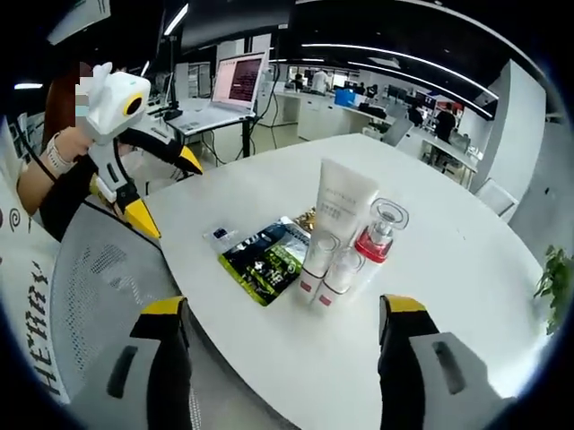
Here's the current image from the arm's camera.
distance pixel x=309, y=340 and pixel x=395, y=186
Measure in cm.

54.5cm

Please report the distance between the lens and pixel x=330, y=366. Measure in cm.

17.5cm

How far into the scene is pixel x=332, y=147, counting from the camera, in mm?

760mm

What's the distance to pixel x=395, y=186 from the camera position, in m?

0.547m

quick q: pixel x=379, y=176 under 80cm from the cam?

yes

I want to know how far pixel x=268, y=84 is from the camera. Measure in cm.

297.0cm

